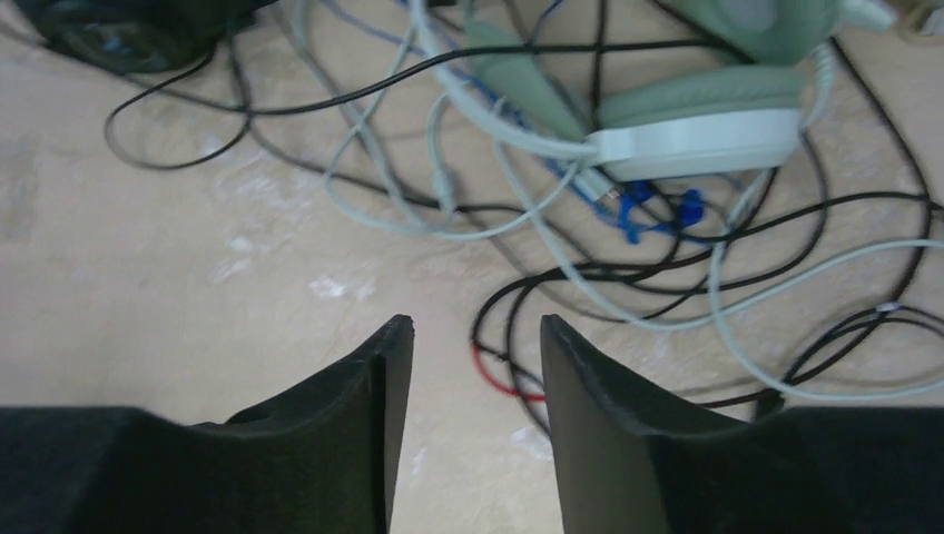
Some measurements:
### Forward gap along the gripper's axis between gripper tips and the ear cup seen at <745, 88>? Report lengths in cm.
12.2 cm

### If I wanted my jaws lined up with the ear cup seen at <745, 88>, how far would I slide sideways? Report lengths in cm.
right: 12.3 cm

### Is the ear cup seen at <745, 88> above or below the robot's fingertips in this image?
above

